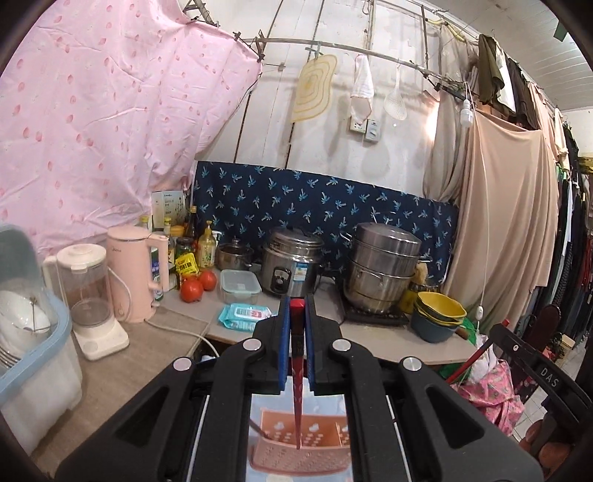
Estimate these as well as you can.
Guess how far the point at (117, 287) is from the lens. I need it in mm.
440 millimetres
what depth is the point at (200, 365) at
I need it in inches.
2.9 inches
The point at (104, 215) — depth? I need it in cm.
52.1 centimetres
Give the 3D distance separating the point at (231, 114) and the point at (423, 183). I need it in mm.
1165 millimetres
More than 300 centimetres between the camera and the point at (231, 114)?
no
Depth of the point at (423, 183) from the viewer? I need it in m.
1.174 metres
